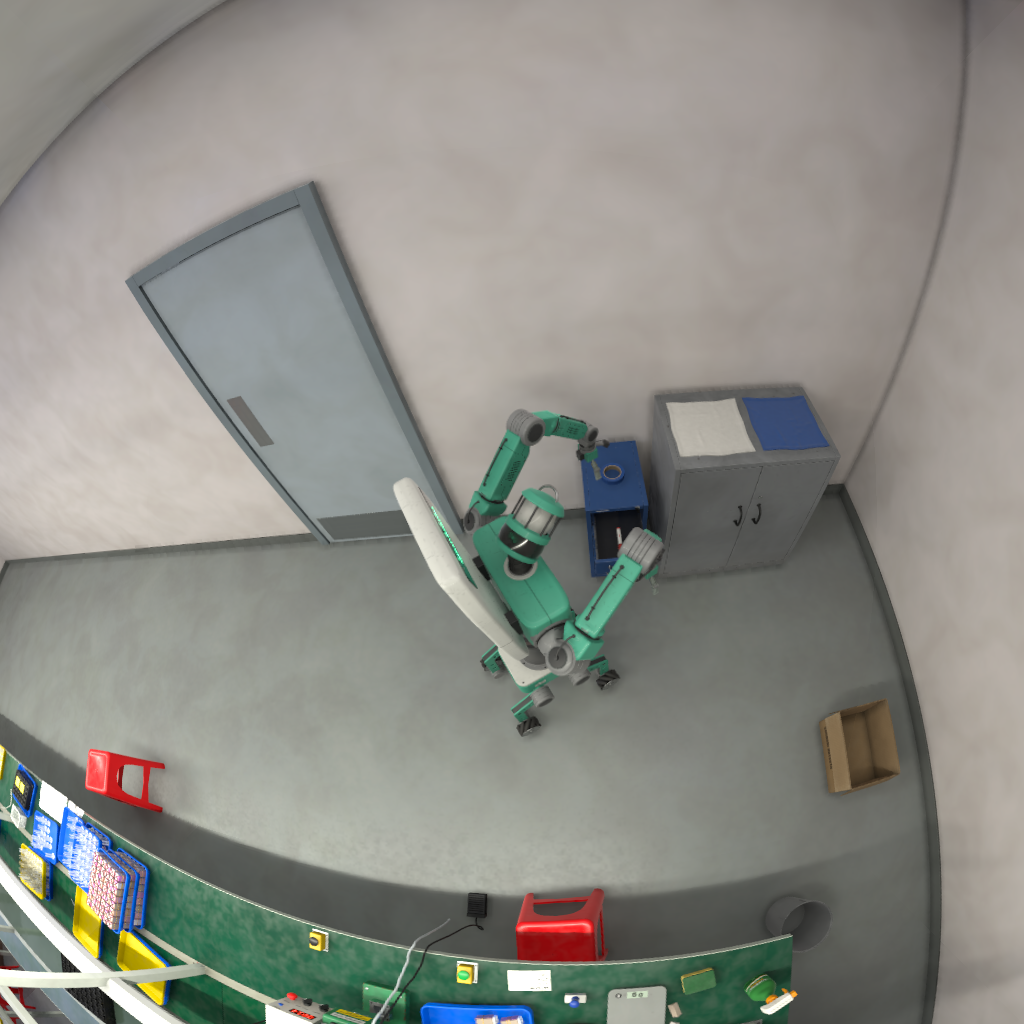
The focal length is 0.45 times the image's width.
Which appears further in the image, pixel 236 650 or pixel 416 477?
pixel 236 650

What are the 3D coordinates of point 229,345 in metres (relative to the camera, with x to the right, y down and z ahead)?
(-1.253, -0.739, 1.705)

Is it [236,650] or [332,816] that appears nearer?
[332,816]

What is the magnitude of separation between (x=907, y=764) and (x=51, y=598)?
24.464ft

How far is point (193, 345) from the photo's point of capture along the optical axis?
168.2 centimetres

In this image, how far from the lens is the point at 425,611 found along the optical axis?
2560 millimetres

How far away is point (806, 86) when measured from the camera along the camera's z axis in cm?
82.0

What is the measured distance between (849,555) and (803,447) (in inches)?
43.42

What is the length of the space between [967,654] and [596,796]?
1818 mm

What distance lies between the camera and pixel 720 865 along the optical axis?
4.889 ft

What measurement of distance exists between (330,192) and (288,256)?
298mm

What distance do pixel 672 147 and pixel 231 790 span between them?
366.6cm

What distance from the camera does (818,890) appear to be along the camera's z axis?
1270 millimetres

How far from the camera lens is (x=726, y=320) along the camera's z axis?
163.6cm

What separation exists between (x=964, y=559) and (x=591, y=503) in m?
1.764

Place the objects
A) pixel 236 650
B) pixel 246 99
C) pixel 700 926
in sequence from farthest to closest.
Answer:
pixel 236 650, pixel 700 926, pixel 246 99

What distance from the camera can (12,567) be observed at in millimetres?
3979

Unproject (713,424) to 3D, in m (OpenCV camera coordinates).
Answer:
(0.843, -0.366, 1.796)

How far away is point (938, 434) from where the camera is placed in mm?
1440

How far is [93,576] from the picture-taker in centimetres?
337.2

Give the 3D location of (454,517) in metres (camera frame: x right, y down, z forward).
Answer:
(-0.336, 0.032, 2.696)

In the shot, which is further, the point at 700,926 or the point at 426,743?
the point at 426,743

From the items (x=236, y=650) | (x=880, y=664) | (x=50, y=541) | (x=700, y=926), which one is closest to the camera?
(x=700, y=926)
